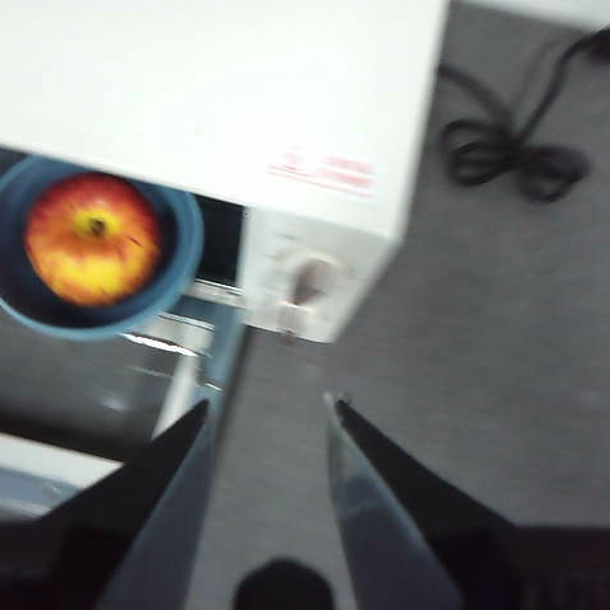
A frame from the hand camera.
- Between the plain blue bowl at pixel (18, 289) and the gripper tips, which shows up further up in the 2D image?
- The plain blue bowl at pixel (18, 289)
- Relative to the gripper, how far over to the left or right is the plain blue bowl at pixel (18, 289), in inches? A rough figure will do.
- Left: 5 in
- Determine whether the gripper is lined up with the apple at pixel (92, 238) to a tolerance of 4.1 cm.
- No
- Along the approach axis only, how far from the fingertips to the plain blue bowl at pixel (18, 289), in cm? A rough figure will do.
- 18 cm
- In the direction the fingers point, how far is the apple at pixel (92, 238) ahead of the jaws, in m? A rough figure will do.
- 0.18 m
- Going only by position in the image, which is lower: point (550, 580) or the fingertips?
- Point (550, 580)
